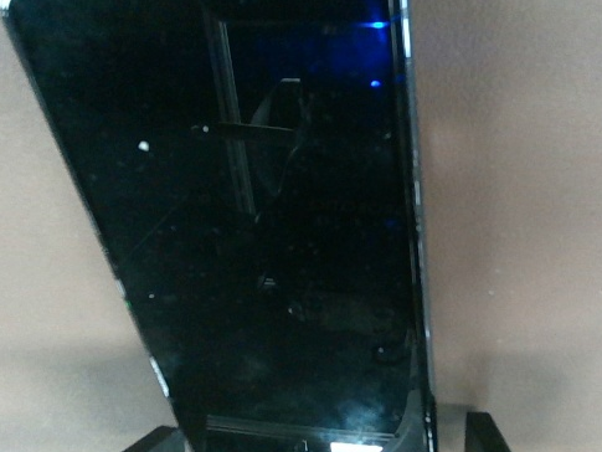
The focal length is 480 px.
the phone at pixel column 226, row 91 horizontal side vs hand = left
